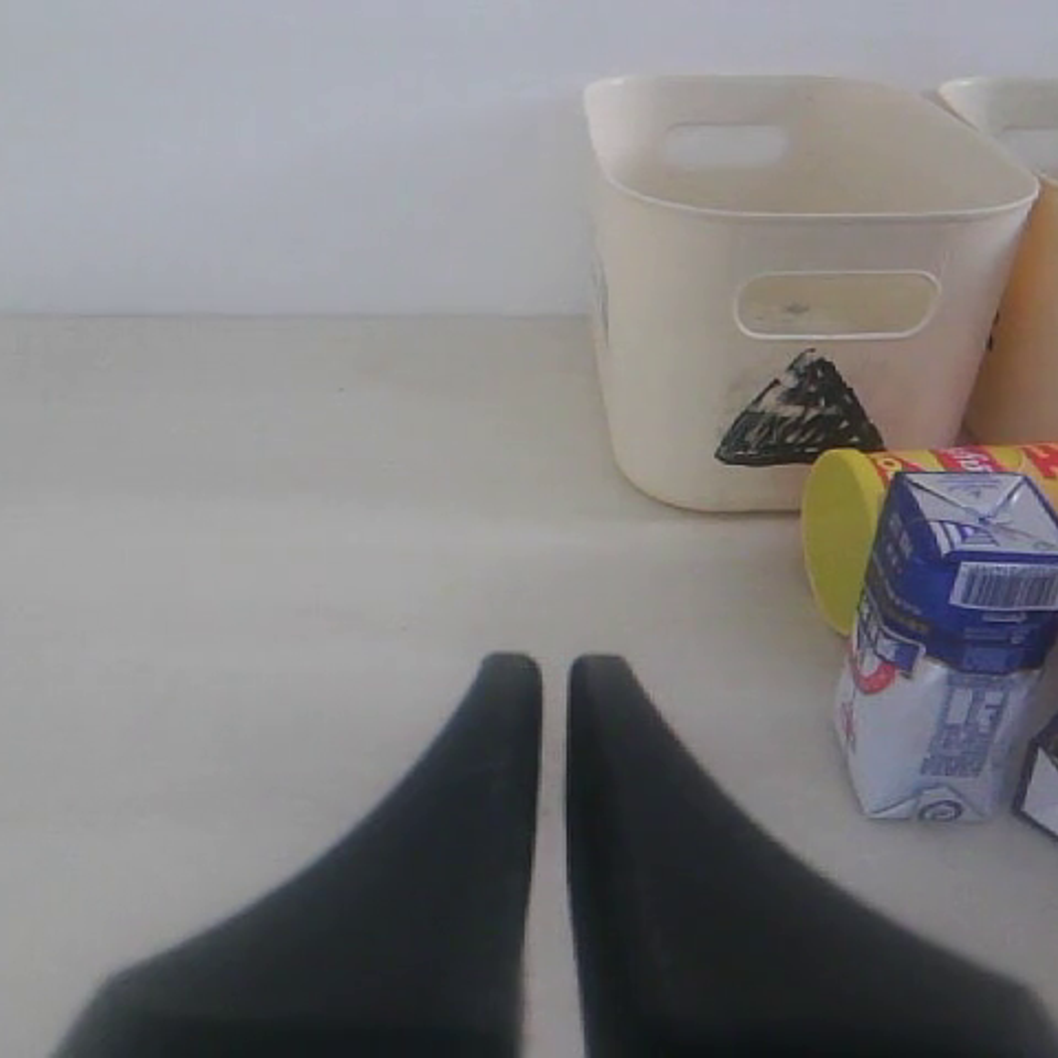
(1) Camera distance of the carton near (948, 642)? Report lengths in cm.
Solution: 30.9 cm.
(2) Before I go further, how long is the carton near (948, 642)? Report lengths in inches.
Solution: 4.5 in.
